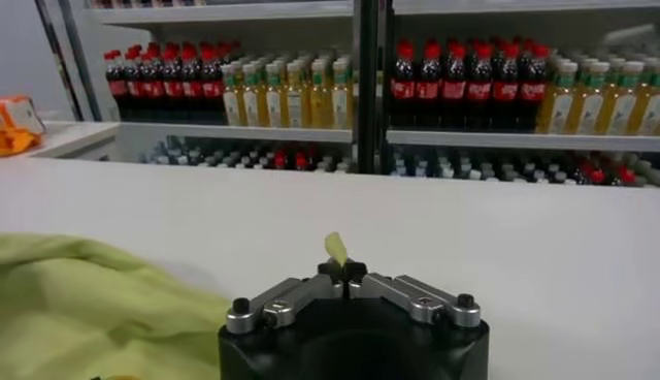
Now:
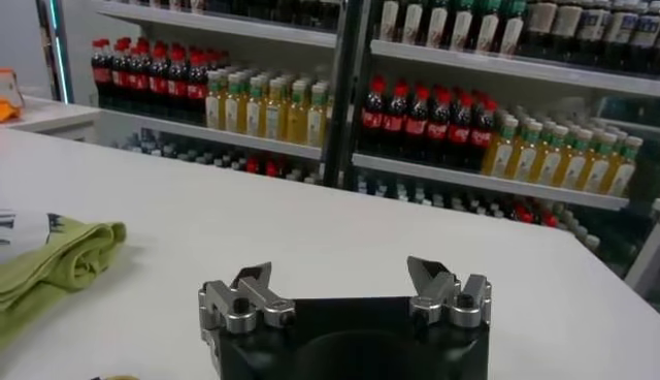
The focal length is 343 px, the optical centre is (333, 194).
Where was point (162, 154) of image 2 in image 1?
[188, 160]
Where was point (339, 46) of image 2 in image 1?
[358, 13]
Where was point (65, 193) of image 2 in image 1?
[80, 222]
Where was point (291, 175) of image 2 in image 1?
[322, 162]
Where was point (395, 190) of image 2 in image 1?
[437, 164]
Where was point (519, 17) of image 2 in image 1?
out of view
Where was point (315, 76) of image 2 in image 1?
[333, 52]
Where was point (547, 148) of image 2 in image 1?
[616, 91]
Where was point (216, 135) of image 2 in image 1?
[239, 132]
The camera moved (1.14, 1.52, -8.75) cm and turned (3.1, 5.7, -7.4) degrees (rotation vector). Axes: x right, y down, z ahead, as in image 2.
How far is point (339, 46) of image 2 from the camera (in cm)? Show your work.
Match in image 1: (358, 13)
Lens distortion: small
Corrected for the turn = (358, 13) rotated by (-3.1, -5.7, 7.4) degrees = (345, 39)
Shift in y = 39 - 46 = -7 px, too small to triangulate
Depth by eye ≈ 96.5 cm
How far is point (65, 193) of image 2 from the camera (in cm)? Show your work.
Match in image 1: (80, 222)
Lens distortion: small
Corrected for the turn = (80, 222) rotated by (-3.1, -5.7, 7.4) degrees = (19, 206)
Shift in x = 19 - 65 = -46 px
Pixels from centre = 19 - 333 = -314 px
Depth = (focal length · move right - pixels from centre · move ahead) / shift = (343 · 1.14 - (-314) · (-8.75)) / (-46) = (391.02 - 2747.5) / (-46) = -2356.48 / (-46) = 51.2 cm
